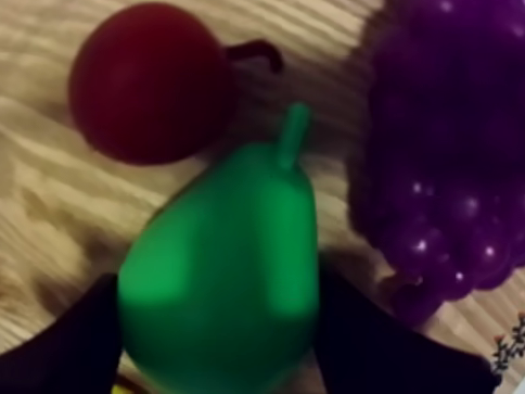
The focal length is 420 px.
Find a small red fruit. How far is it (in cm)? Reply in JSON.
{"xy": [145, 83], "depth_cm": 10.7}
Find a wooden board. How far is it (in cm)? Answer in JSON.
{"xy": [11, 192], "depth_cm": 17.7}
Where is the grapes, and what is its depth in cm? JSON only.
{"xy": [472, 149], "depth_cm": 9.1}
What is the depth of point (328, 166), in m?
0.150
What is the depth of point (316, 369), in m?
0.171
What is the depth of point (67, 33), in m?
0.153
